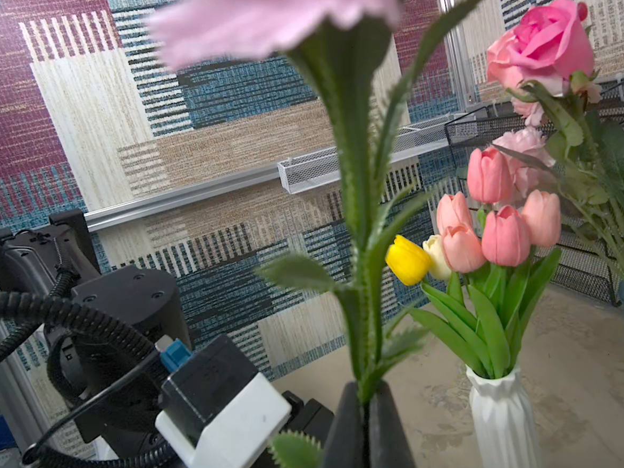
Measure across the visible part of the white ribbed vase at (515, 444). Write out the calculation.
Actual size ~ 5.7 cm
Edges: (480, 452), (538, 440)
Size in pixels = sqrt((538 - 480)**2 + (452 - 440)**2) = 59 px
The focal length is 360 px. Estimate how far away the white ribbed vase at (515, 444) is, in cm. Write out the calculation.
Distance = focal length * actual size / size in pixels = 360 * 5.7 / 59 = 34.8 cm
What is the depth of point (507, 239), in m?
0.29
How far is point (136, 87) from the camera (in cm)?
66.1
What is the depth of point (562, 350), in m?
0.61
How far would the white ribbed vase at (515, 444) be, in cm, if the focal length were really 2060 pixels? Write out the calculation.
Distance = focal length * actual size / size in pixels = 2060 * 5.7 / 59 = 199.0 cm
